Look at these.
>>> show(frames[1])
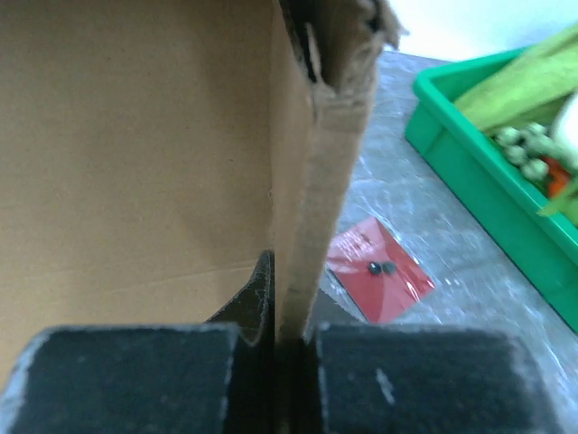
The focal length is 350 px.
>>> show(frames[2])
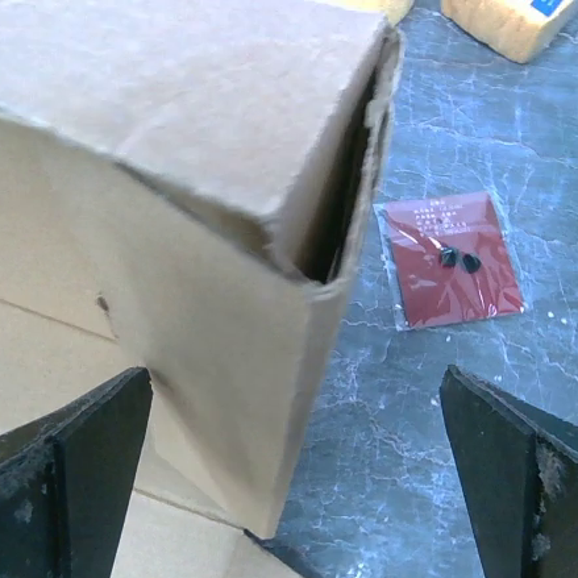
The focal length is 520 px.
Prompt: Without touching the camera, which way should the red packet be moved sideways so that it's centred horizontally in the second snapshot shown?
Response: left

